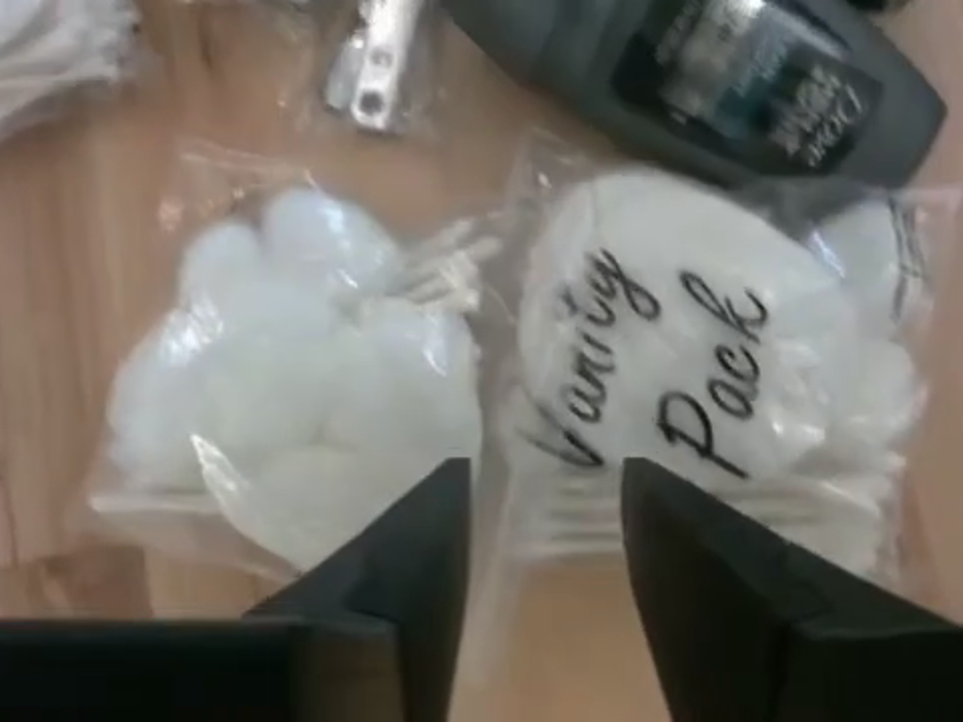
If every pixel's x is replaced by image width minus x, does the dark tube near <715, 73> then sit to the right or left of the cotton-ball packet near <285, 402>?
Left.
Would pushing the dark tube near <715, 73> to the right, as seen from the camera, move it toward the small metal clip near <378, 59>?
No.
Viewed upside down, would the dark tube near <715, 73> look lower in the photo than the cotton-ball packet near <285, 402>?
Yes.
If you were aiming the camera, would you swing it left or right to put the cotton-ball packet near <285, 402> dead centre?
Left.
